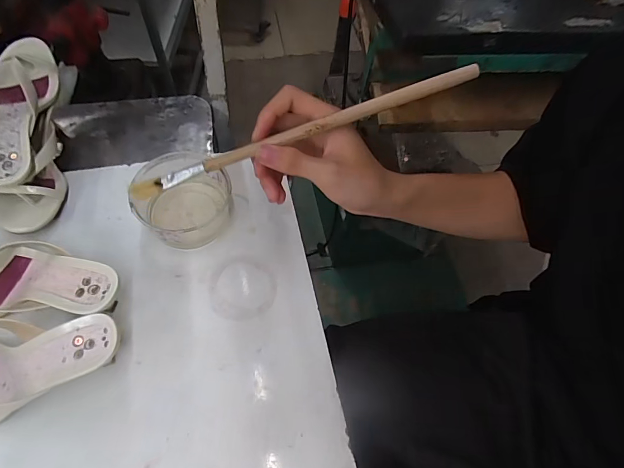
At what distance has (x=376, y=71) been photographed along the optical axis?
1.755 ft

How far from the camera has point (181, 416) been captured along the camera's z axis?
14.58 inches

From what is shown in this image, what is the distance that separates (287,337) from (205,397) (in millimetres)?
108

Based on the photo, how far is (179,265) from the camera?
0.450 metres

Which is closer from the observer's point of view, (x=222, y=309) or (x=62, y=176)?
(x=222, y=309)

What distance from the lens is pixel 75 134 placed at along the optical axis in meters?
0.551

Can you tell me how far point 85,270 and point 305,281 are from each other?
0.804 ft

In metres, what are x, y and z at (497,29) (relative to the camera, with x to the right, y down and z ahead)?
(0.204, -0.226, 0.428)

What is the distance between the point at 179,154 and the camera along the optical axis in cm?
45.7

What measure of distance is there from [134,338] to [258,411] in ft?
0.525

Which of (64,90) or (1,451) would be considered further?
(64,90)

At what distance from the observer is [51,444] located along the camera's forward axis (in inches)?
13.55

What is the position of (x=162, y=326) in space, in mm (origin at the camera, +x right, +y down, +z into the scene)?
(-172, 107, 413)

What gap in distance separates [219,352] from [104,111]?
44.1 centimetres

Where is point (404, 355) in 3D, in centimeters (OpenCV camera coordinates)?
(10.5, 14.0, 43.5)

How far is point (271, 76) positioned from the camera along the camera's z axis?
1.840 metres

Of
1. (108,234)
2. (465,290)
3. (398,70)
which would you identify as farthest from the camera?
(465,290)

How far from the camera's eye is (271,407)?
1.260 feet

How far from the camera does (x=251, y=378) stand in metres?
0.395

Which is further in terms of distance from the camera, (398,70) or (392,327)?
(398,70)

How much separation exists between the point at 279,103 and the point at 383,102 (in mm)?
75

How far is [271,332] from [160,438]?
152mm

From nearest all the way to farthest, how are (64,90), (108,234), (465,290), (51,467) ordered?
(51,467) < (108,234) < (64,90) < (465,290)
